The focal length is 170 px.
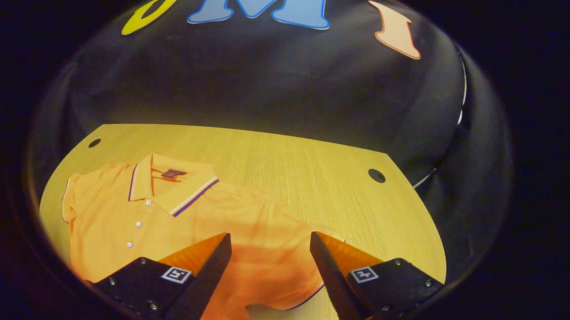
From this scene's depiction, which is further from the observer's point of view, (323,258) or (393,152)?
(393,152)

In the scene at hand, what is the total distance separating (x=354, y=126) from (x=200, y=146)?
0.425 meters

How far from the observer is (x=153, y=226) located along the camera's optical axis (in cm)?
14.5

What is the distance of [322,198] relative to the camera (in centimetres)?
26.0

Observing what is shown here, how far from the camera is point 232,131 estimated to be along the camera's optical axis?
1.385ft

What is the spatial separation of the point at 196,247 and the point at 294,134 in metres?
0.409

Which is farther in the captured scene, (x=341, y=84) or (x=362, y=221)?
(x=341, y=84)

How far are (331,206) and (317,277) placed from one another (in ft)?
0.434

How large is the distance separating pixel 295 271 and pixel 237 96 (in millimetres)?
430

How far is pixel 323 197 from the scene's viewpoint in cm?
26.3

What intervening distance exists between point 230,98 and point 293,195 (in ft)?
1.042

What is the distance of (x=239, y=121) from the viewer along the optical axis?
0.424m

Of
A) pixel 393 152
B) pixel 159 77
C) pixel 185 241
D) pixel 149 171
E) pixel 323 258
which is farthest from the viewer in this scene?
pixel 393 152

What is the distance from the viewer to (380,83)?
35.2 cm

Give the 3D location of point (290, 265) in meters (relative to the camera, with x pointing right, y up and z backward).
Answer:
(0.010, -0.143, -0.156)

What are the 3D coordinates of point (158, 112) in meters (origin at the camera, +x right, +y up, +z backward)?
(-0.387, 0.176, -0.370)

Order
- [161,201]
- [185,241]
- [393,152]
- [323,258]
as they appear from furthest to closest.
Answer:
[393,152], [161,201], [185,241], [323,258]

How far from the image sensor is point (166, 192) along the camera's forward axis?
202 millimetres

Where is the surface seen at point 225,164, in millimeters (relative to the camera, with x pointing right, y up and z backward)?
(-114, -9, -297)

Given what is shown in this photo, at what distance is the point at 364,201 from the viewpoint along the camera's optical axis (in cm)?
26.8

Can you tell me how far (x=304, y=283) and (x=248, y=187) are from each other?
185 millimetres

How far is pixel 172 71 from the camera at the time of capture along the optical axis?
0.299 m

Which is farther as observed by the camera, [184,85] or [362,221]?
[184,85]
